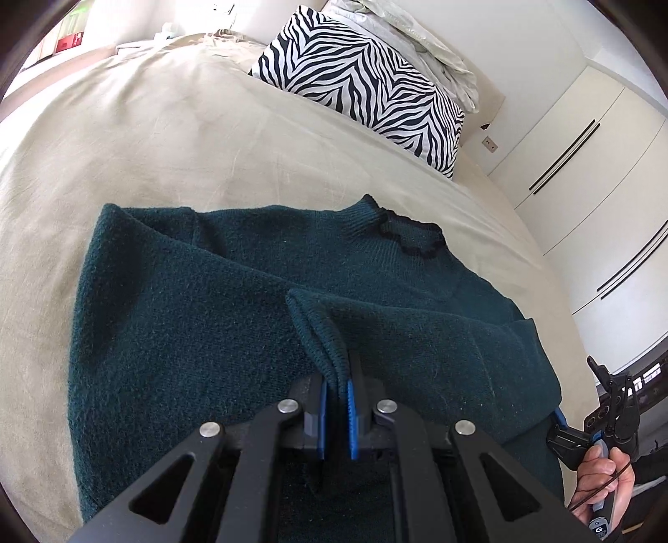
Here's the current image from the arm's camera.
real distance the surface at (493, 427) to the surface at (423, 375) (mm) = 86
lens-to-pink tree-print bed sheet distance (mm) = Can't see any pink tree-print bed sheet.
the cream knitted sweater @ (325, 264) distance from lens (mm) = Not visible.
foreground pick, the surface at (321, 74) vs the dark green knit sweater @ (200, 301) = dark green knit sweater @ (200, 301)
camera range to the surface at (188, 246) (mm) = 117
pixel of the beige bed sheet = (166, 138)
